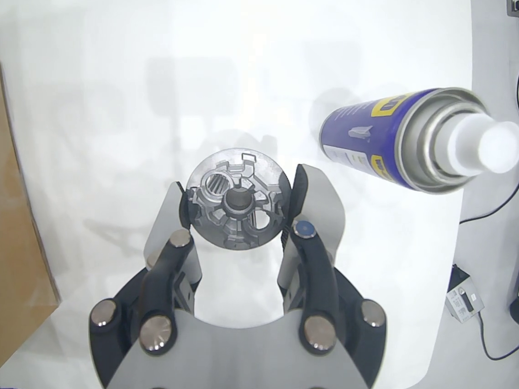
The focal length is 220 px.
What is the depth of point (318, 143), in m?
0.180
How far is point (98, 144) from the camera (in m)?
0.179
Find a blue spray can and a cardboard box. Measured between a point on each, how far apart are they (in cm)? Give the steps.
Blue spray can: pixel (432, 139), depth ≈ 8.0 cm
Cardboard box: pixel (10, 293), depth ≈ 16.9 cm
Gap across the image ≈ 28.9 cm
Depth gap = 16.9 - 8.0 = 8.9 cm
Straight-line distance = √(gap across the image² + depth gap²) = √(28.9² + 8.9²) = 30.2 cm
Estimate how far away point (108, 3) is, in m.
0.151
